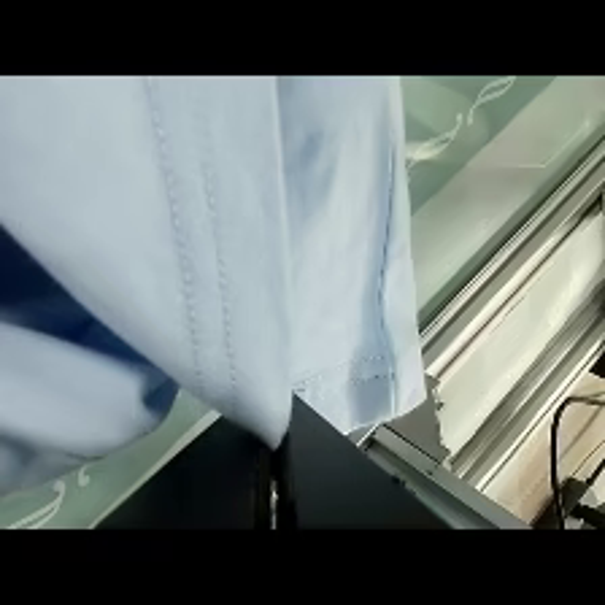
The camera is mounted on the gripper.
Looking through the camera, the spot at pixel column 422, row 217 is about twenty-four centimetres away.
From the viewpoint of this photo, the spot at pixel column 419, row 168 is twenty-three centimetres away.
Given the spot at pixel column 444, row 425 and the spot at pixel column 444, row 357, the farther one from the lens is the spot at pixel column 444, row 425.
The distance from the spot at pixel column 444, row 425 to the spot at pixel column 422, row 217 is thirteen centimetres.
